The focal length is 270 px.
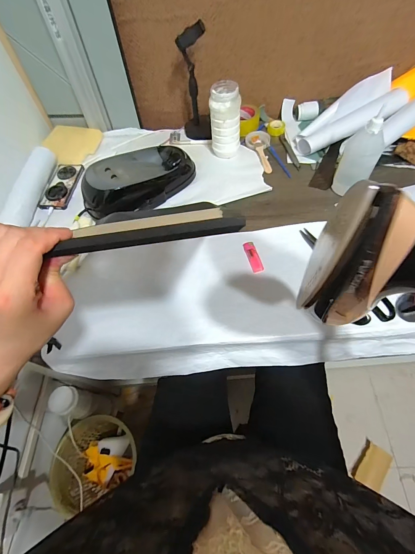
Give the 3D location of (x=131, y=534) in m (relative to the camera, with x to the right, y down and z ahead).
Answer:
(-0.063, 0.213, 0.224)

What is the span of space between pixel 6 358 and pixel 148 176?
567mm

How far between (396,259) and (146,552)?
11.13 inches

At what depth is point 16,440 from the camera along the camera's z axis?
2.342 ft

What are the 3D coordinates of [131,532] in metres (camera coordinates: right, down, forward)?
(-0.064, 0.213, 0.226)

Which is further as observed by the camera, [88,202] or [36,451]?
[36,451]

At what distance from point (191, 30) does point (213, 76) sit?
0.593 feet

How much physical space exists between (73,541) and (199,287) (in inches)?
16.33

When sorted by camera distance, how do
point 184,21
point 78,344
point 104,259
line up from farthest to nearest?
1. point 184,21
2. point 104,259
3. point 78,344

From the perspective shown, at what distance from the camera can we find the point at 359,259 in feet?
0.613

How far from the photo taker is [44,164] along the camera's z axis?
2.464 ft

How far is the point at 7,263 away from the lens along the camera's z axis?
195mm

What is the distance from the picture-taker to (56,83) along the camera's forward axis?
781 millimetres

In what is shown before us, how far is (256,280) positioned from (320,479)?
0.359 meters

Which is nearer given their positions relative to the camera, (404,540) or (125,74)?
(404,540)

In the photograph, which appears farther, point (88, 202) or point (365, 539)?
point (88, 202)

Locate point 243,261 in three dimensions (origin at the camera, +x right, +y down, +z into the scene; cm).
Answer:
(7.9, -3.3, 59.7)

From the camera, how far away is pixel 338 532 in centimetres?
21.5

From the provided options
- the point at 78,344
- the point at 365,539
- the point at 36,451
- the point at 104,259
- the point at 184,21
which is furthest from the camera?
the point at 36,451

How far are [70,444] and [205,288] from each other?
2.395 ft

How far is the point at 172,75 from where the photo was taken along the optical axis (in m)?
0.801

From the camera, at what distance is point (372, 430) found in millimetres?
1005

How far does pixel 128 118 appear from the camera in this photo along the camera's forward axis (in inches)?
32.85
